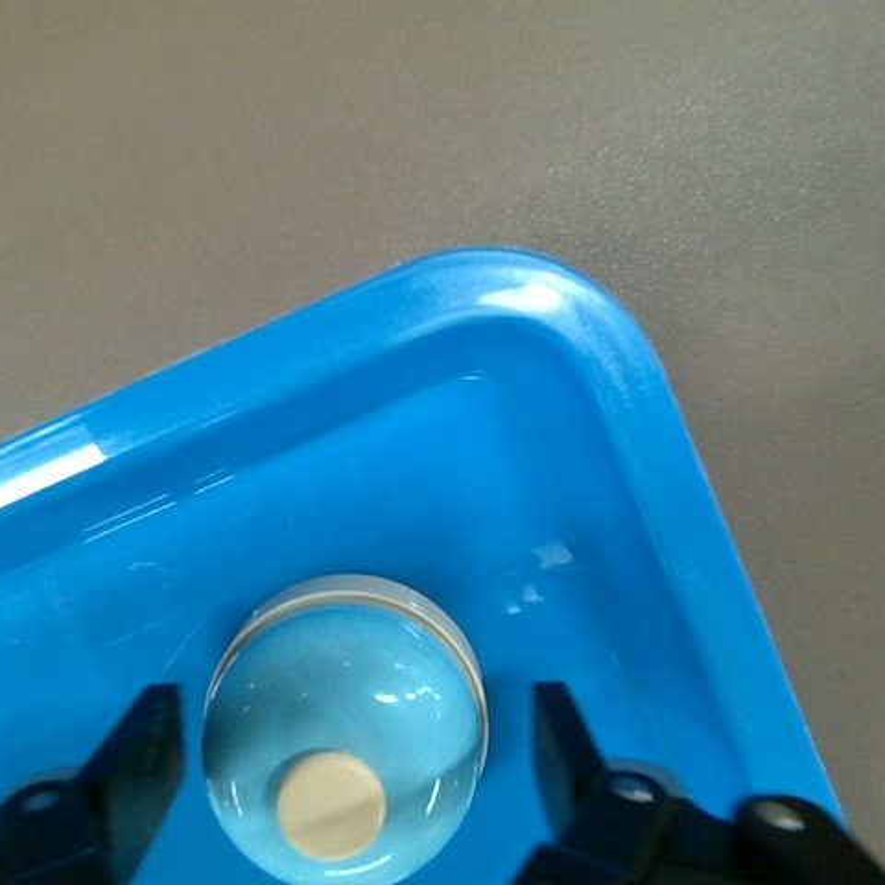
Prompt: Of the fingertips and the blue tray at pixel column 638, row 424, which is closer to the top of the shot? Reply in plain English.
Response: The blue tray at pixel column 638, row 424 is nearer the top of the shot than the fingertips.

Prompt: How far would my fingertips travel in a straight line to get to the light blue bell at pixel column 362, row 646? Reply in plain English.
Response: 31mm in a straight line.

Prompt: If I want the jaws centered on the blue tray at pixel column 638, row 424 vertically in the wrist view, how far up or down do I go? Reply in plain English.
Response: 66mm up in the tool frame.

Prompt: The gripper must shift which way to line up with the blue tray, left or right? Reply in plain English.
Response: Pretty sure it's right.

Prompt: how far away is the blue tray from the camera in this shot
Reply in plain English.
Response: The blue tray sits about 137mm away.

